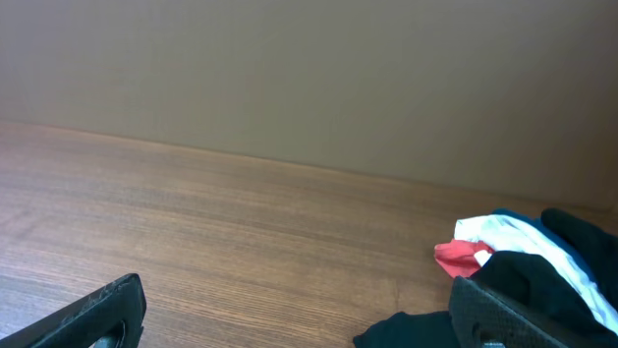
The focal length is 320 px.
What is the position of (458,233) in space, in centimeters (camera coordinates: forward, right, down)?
(44.7, 20.9, 8.3)

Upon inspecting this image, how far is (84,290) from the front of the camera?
309 mm

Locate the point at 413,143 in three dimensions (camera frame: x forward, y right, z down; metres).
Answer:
(0.581, 0.189, -0.056)

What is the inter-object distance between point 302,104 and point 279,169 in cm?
12.7

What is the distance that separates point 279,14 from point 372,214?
35.4 centimetres

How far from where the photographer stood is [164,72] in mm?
585

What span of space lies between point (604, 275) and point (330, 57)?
441 mm

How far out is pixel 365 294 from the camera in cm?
34.8

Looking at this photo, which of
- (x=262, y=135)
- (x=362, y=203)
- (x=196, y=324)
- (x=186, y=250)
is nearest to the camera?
(x=196, y=324)

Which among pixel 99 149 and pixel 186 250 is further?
pixel 99 149

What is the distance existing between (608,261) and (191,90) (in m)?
0.63

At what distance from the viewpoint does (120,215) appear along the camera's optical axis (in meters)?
0.42

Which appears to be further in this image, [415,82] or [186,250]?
[415,82]

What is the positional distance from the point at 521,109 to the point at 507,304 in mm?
565

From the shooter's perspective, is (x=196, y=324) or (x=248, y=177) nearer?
(x=196, y=324)

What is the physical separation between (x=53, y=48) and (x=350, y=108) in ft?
1.88

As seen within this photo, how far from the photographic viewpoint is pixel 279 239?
416mm

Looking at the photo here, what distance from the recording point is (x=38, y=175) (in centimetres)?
49.2

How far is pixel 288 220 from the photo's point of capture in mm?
457

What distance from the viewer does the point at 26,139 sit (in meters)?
0.61

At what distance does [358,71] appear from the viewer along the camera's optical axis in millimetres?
537

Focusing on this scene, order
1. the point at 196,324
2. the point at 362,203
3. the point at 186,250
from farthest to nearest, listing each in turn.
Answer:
the point at 362,203
the point at 186,250
the point at 196,324

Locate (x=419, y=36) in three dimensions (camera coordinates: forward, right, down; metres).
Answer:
(0.500, 0.173, -0.215)
